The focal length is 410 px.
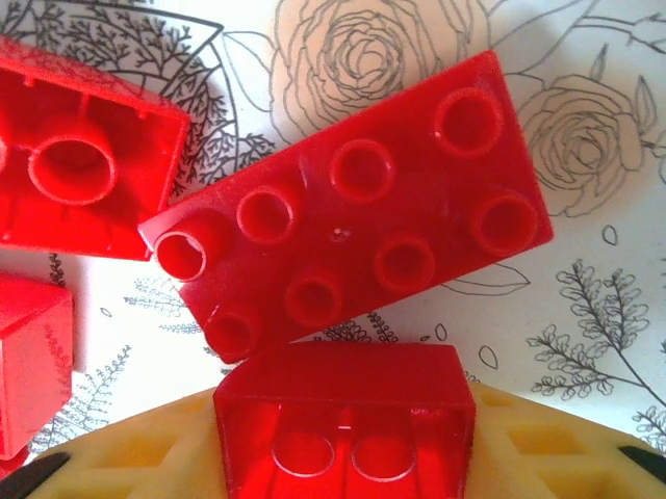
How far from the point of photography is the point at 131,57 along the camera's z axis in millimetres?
78

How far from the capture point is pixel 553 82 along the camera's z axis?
0.07 metres

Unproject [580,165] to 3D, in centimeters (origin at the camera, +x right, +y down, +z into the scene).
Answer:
(4.8, -1.6, 7.9)

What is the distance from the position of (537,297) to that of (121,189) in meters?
0.09

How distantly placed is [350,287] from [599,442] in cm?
4.7

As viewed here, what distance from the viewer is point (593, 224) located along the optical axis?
0.08 m

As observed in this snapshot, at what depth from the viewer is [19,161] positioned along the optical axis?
0.224 feet

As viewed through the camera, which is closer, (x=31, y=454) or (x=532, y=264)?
(x=532, y=264)

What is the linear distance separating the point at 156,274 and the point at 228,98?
44mm

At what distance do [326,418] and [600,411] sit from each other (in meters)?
0.07

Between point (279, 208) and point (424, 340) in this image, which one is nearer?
point (279, 208)

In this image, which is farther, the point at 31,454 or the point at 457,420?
the point at 31,454

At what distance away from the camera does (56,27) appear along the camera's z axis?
7.7 centimetres

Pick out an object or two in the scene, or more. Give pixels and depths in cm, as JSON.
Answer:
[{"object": "long red lego", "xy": [354, 228], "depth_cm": 6.6}, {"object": "small red lego", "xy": [344, 390], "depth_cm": 7.6}]

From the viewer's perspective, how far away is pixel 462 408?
0.07 metres

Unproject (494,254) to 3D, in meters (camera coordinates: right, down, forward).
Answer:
(0.025, 0.001, 0.064)

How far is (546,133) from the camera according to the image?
77mm

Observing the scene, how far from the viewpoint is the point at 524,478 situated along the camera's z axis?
55mm
